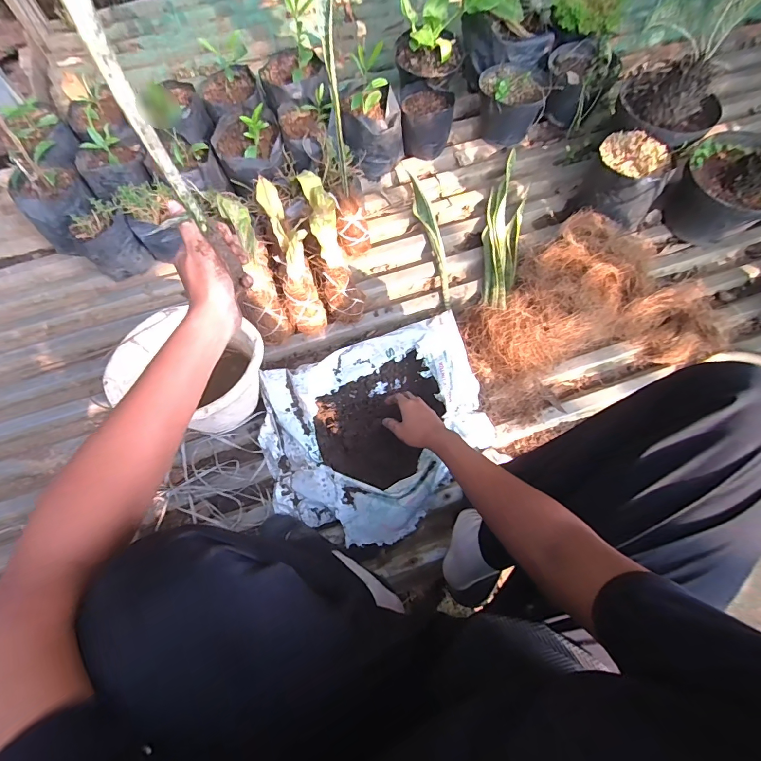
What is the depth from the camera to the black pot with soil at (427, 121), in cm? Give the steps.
Opposite edges: (426, 83), (426, 160)
Real span across the view ≈ 19.8 cm
Span in the image = 160 − 83 = 77 px
Focal length ≈ 390 px
Distance from the camera = focal length × real span ÷ span in the image = 390 × 19.8 ÷ 77 = 100.3 cm
